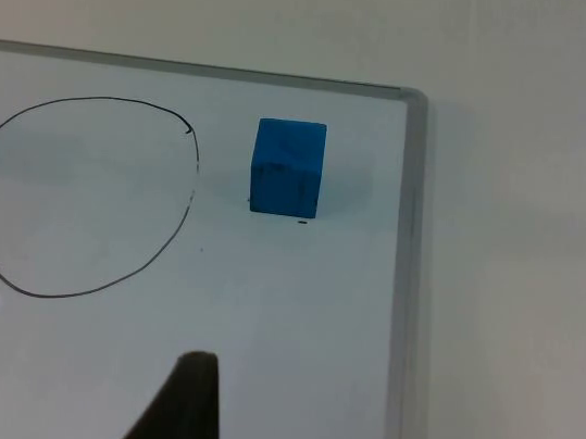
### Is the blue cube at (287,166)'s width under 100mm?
Yes

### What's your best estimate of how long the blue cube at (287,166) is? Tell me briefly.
Approximately 68mm.

